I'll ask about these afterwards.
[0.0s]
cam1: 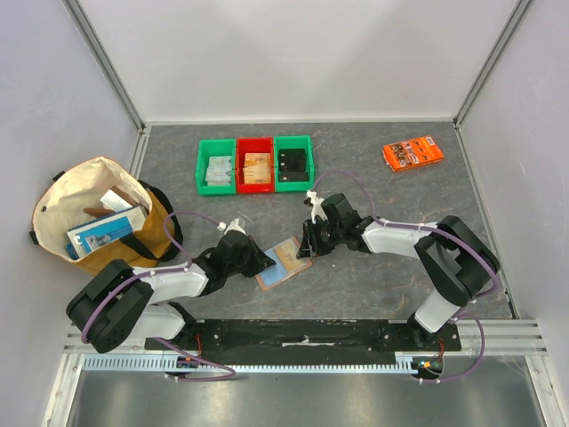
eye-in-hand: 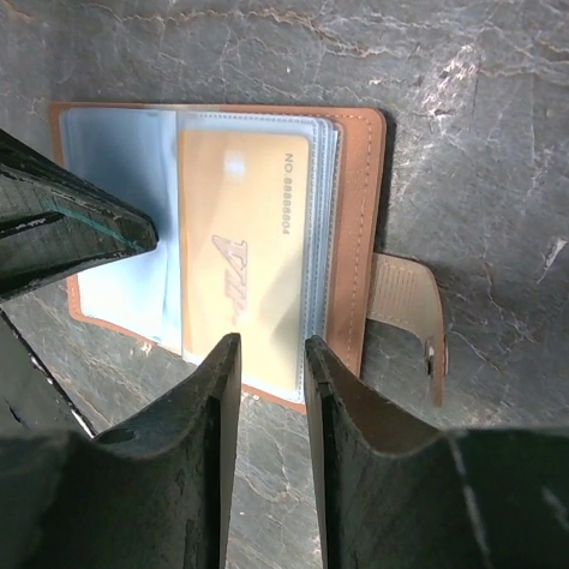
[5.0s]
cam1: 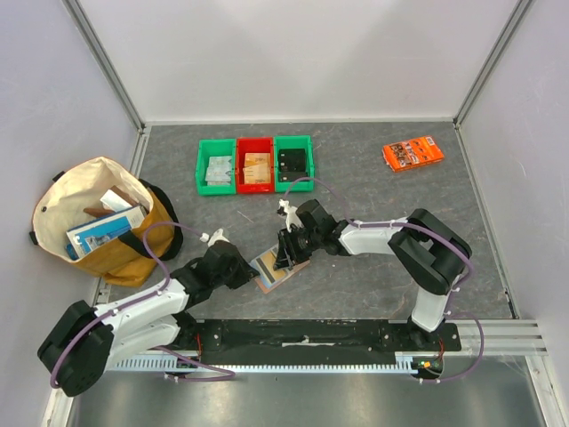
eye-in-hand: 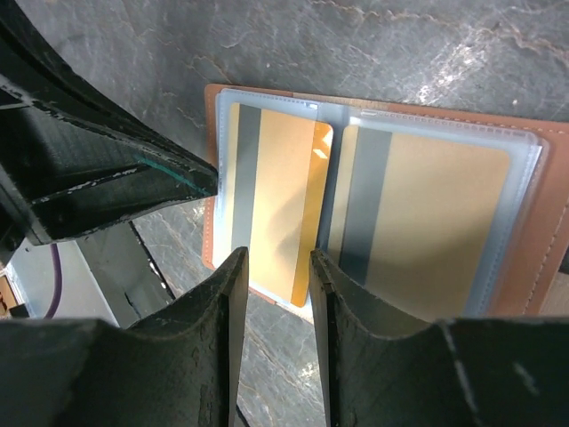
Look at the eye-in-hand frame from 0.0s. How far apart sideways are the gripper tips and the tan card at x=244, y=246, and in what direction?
left 0.9 cm

